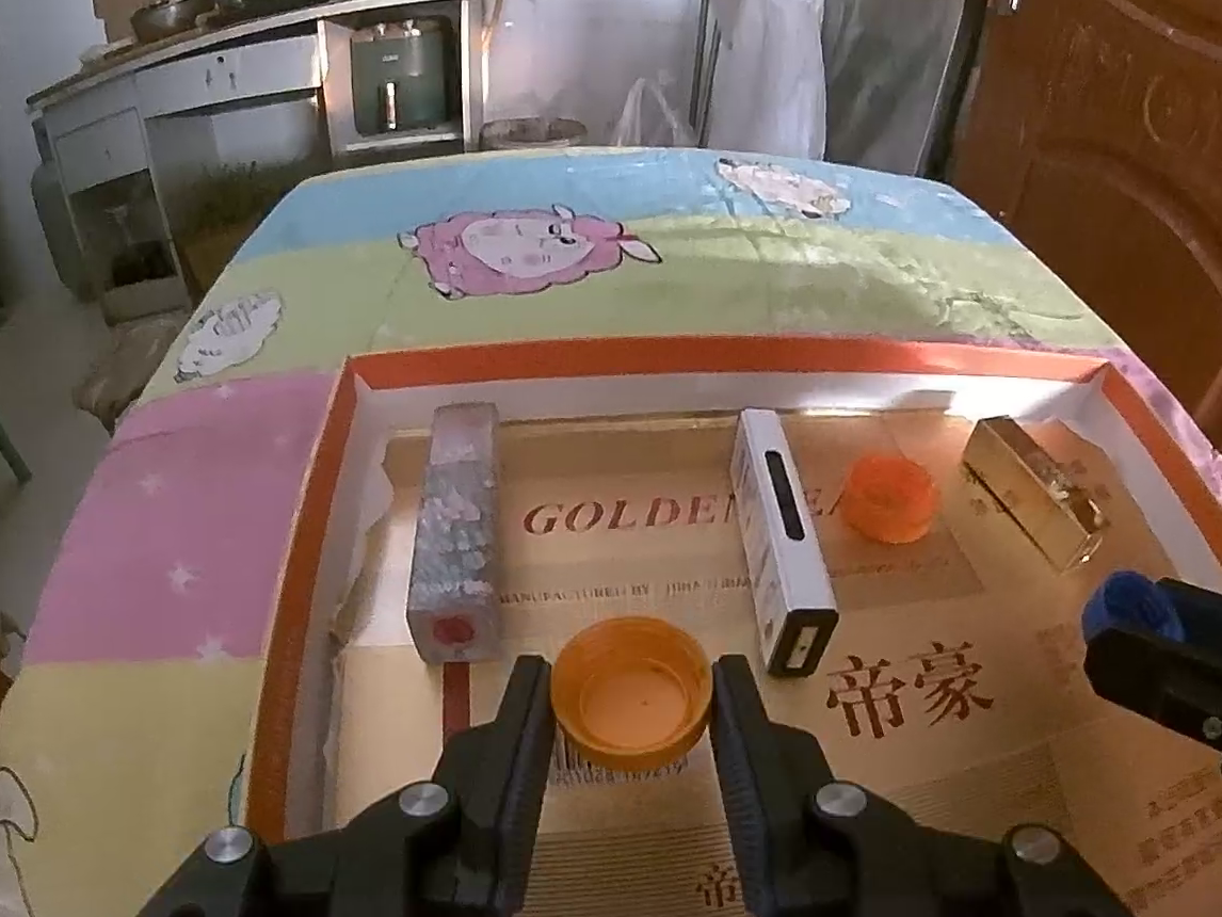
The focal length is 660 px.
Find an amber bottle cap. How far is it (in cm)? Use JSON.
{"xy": [629, 708], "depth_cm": 11.7}
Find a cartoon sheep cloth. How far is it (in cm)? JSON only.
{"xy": [536, 253], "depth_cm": 30.7}
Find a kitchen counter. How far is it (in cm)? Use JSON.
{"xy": [248, 50], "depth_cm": 98.0}
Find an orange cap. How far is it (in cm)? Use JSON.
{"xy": [890, 500], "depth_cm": 18.5}
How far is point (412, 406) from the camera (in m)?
0.20
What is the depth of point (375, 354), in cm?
18.8
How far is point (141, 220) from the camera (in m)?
1.25
